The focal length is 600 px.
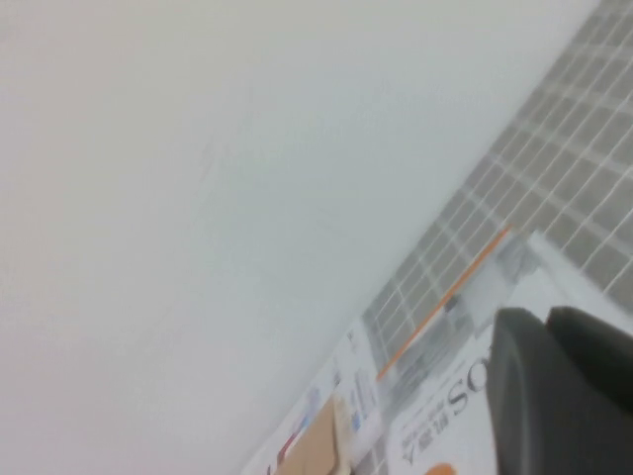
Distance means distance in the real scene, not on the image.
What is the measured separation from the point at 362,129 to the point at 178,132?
21.7 centimetres

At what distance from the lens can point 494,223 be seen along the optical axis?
2.079 feet

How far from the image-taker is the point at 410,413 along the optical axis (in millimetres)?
487

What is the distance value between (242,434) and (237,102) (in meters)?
0.484

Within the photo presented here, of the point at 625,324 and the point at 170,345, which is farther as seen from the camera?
the point at 170,345

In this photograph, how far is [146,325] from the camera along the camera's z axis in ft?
2.590

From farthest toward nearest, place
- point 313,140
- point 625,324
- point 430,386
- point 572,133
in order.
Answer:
point 313,140
point 572,133
point 430,386
point 625,324

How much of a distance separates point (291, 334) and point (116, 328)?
0.758ft

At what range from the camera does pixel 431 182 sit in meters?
0.759

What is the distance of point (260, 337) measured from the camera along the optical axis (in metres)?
0.819

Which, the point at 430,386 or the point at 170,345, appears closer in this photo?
the point at 430,386

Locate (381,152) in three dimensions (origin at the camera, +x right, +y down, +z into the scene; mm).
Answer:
(89, -112, 735)

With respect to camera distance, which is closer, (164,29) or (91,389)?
(164,29)

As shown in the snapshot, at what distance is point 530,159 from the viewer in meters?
0.639

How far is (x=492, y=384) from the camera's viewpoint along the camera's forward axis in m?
0.121

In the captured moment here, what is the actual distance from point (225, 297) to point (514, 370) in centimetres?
71.6

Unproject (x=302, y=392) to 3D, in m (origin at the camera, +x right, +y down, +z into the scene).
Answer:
(-0.009, 0.211, 0.852)

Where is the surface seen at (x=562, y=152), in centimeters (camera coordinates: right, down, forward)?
(24.7, -8.9, 58.8)

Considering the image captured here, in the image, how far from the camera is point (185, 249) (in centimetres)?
75.2

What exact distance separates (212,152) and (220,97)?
0.215 feet

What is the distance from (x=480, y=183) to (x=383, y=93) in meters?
0.158

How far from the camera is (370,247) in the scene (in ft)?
2.573

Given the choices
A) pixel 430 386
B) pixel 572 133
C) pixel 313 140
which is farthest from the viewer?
pixel 313 140
